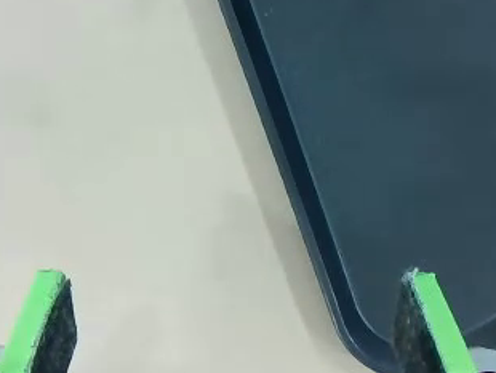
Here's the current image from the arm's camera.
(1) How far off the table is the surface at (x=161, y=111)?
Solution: Its height is 0.0 inches.
